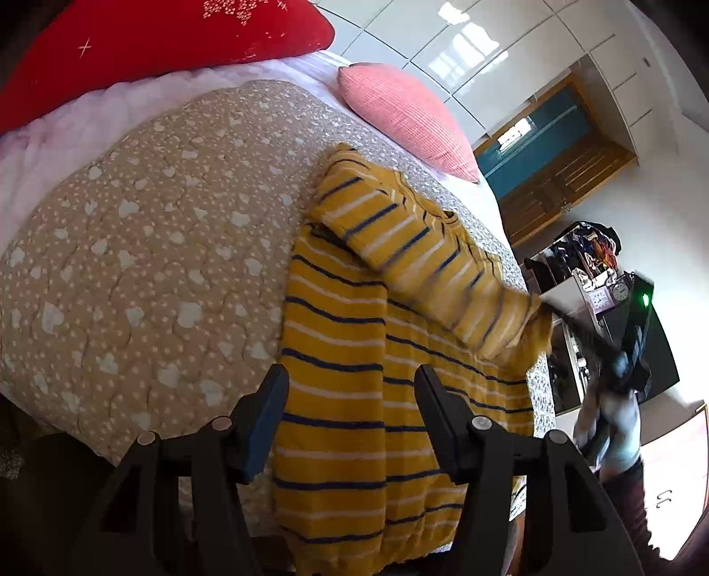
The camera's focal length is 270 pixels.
Q1. Give me the difference in range between the spot at (317, 284) and the quilt seen at (146, 247), the first being farther. Report lengths in inches.
A1. 3.0 inches

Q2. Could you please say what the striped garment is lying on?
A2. The striped garment is lying on a bed cover with a heart pattern.

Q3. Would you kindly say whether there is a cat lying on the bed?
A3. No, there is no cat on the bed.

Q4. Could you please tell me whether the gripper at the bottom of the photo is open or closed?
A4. The gripper is open, with its two jaws apart.

Q5. Does the camera see the spot at (446, 195) from a shorter distance than the spot at (517, 149)?
A5. yes

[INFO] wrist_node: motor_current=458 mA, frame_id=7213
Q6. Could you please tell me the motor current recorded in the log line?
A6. 458 mA

